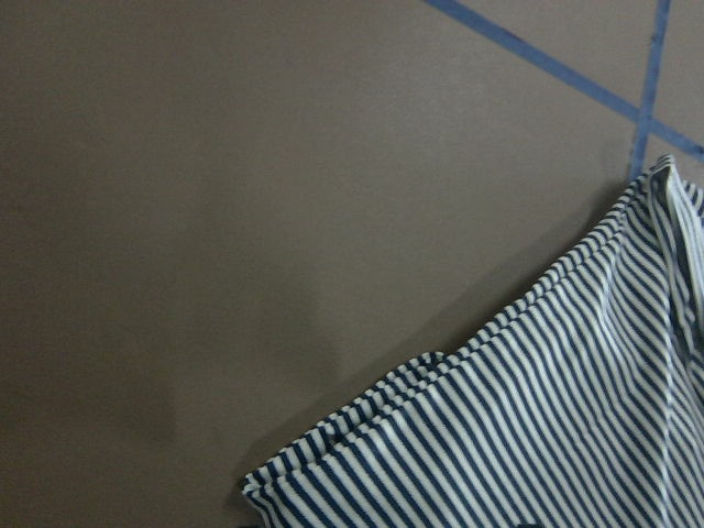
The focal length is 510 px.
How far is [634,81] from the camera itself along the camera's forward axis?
302mm

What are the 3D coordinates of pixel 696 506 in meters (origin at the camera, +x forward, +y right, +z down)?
(0.296, 0.201, 0.140)

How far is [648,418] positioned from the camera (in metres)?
0.285

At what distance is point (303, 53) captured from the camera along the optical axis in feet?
0.766

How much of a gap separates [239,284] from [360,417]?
0.080m

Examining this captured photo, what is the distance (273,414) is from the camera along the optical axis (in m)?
0.221

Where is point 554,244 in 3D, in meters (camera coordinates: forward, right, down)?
(0.275, 0.109, -0.012)

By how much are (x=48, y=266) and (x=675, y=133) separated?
0.345 meters

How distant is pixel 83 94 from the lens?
0.668 feet

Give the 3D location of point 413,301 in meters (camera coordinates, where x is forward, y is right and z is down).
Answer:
(0.245, 0.029, 0.017)

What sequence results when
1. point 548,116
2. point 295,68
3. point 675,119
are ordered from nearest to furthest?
point 295,68 < point 548,116 < point 675,119

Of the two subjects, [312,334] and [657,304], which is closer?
[312,334]

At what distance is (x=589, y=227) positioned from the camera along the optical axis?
0.284 meters

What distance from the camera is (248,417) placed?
8.55 inches

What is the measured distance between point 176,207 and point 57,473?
0.111 meters

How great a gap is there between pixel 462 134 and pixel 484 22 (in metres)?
0.063

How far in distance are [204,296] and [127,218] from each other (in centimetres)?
4.4

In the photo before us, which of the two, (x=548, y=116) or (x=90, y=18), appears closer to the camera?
(x=90, y=18)

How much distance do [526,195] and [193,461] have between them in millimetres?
205

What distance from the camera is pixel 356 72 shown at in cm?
24.1

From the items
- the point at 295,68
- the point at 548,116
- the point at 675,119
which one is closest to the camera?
the point at 295,68

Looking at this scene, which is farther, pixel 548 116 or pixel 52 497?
pixel 548 116

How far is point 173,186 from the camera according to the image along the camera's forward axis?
0.213 m
